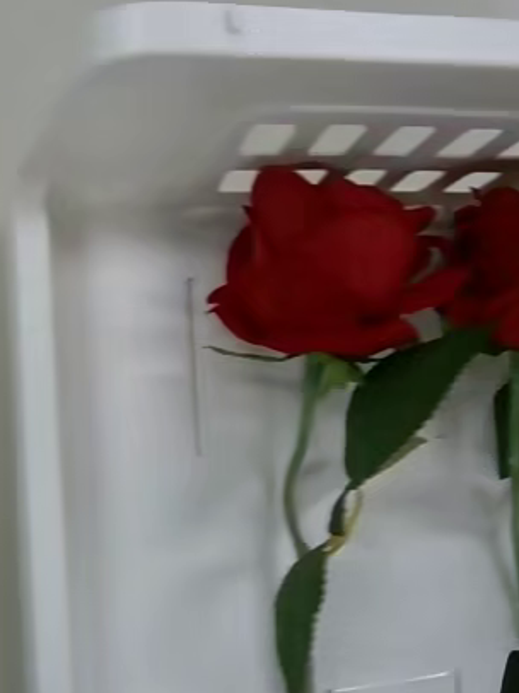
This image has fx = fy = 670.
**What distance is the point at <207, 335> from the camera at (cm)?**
27.9 centimeters

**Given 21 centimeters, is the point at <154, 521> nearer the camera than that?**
no

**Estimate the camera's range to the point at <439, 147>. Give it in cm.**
23.4 centimeters

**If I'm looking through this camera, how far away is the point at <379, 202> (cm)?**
23.1 centimeters

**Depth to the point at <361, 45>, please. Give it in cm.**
18.2 centimeters

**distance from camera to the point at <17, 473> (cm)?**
26.5 centimeters

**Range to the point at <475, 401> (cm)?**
31.4 centimeters

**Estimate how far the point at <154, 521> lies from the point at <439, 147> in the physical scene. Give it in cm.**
18.0 centimeters

